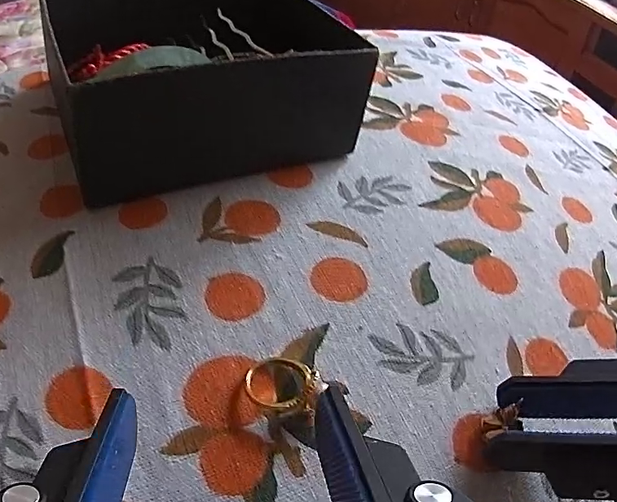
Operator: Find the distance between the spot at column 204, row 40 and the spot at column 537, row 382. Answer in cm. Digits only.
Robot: 24.0
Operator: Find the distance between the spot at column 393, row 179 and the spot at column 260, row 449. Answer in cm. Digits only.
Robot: 14.4
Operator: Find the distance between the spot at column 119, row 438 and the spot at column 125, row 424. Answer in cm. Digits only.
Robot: 0.7
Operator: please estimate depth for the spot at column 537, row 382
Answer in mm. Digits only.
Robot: 143
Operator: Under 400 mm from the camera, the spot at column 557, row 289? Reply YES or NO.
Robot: YES.
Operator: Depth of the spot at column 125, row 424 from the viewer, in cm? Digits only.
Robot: 10.5
